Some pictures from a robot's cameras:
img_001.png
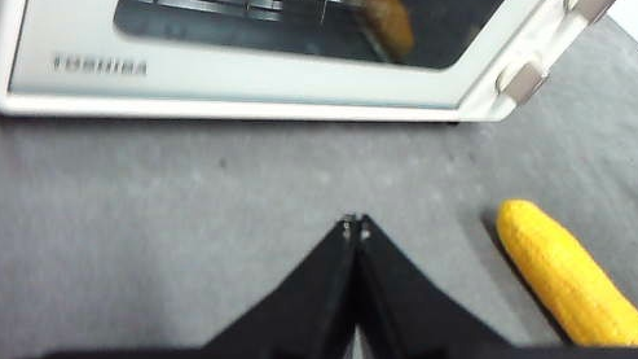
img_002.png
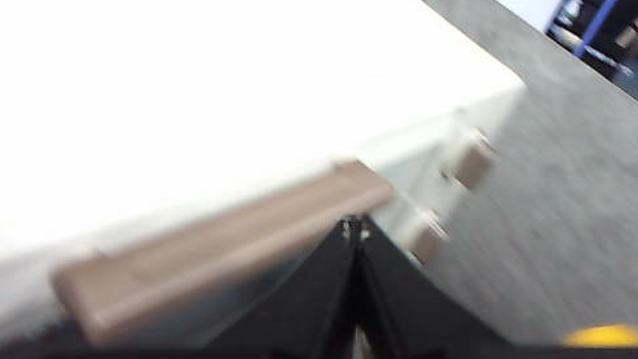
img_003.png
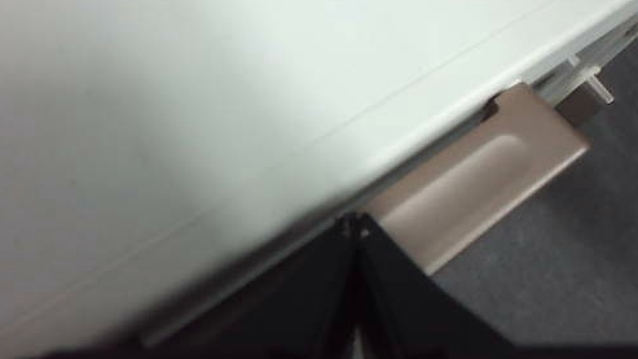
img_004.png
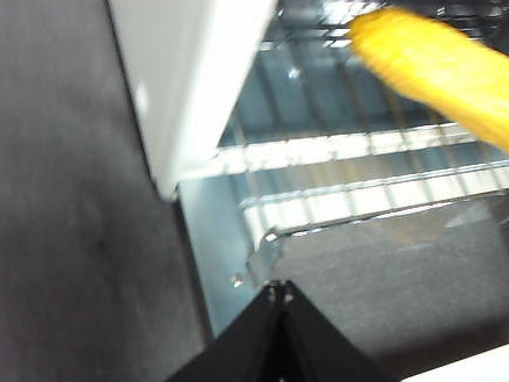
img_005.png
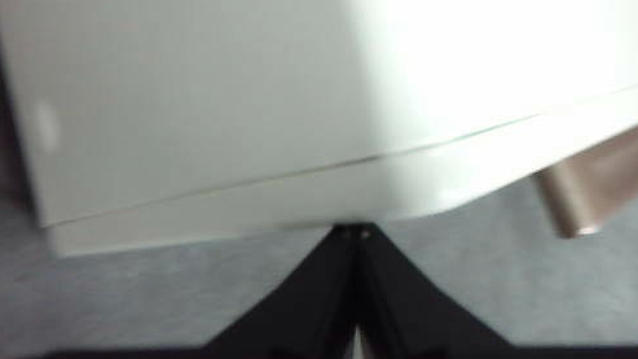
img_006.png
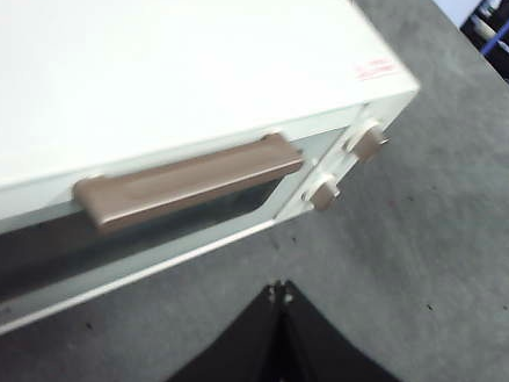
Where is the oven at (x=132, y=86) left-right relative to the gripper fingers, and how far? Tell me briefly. 8.2 cm left to line up with the oven at (x=132, y=86).
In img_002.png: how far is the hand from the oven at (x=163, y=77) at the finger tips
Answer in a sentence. The fingertips are 16.5 cm from the oven at (x=163, y=77).
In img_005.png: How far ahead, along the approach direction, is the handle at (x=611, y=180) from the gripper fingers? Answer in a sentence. I'd say 7.5 cm.
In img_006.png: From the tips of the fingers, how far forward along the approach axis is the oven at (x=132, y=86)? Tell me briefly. 18.5 cm from the fingertips.
